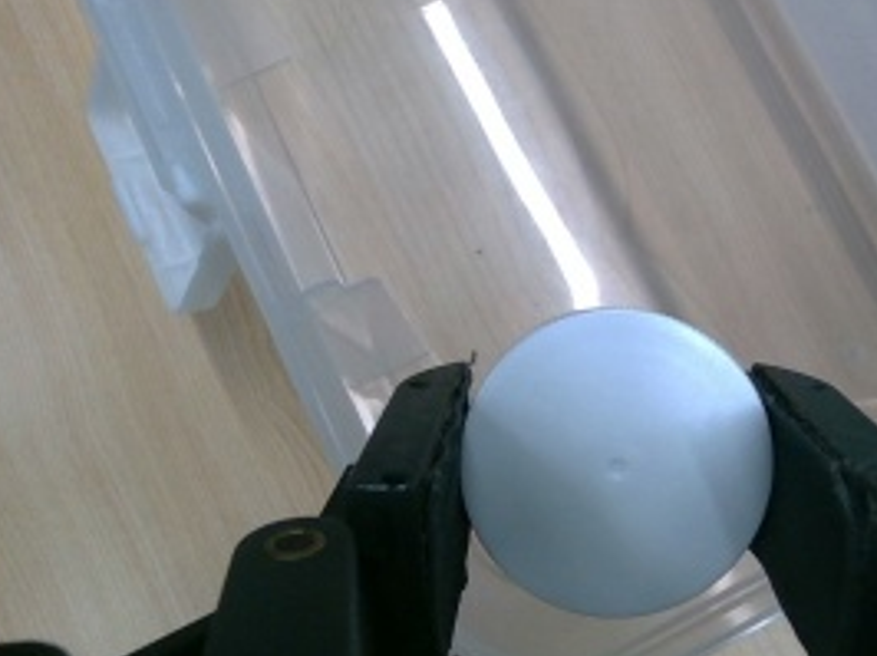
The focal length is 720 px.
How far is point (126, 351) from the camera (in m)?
0.246
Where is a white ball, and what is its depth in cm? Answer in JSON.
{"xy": [618, 433], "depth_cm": 8.8}
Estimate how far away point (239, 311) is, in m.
0.249
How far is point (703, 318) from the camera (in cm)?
25.5
